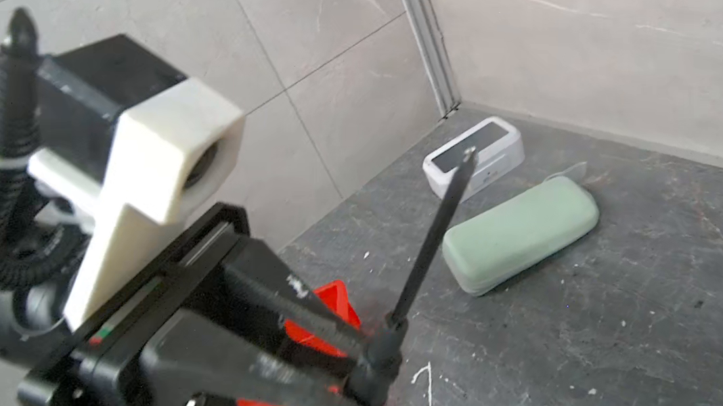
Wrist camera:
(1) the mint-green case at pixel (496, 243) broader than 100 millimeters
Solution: no
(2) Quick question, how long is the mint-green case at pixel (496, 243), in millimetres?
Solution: 172 millimeters
